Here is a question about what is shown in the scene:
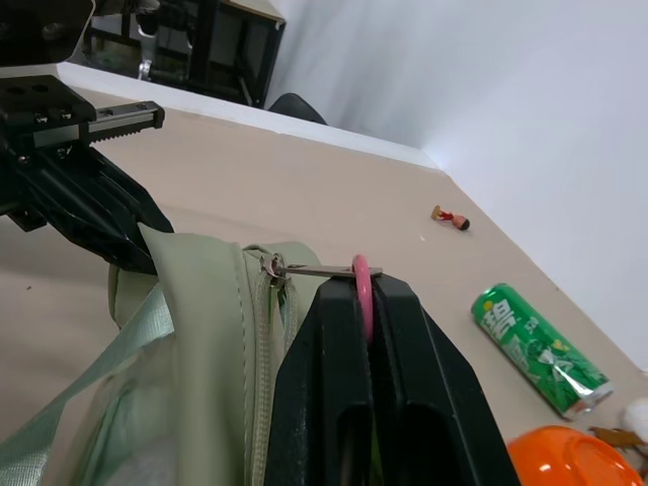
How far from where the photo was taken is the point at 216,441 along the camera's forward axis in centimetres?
8.0

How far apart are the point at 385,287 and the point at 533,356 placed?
0.394 metres

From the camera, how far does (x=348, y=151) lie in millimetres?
808

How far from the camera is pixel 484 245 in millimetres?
670

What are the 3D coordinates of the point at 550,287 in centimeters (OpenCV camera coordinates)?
(36.5, 7.0, 63.1)

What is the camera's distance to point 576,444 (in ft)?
0.997

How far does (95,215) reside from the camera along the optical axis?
156 mm

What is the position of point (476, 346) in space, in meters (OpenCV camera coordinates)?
(0.171, 0.114, 0.437)

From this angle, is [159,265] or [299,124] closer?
[159,265]

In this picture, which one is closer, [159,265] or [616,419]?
[159,265]

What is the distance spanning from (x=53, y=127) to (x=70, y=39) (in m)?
0.038

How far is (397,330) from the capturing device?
71mm

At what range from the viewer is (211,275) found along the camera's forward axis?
107mm

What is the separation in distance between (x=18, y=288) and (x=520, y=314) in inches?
17.95

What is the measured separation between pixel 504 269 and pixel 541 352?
246 millimetres

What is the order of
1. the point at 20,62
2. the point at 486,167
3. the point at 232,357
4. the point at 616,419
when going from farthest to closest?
the point at 486,167 → the point at 616,419 → the point at 20,62 → the point at 232,357

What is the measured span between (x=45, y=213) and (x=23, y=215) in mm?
23

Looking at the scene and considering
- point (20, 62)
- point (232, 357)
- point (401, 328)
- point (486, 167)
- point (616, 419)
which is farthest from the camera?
point (486, 167)

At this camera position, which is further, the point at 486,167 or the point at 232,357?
the point at 486,167

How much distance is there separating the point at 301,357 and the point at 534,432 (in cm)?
35.0

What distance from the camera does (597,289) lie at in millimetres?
582

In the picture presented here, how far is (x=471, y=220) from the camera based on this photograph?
0.739 m

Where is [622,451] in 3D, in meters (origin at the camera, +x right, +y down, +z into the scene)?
(0.286, 0.197, 0.376)
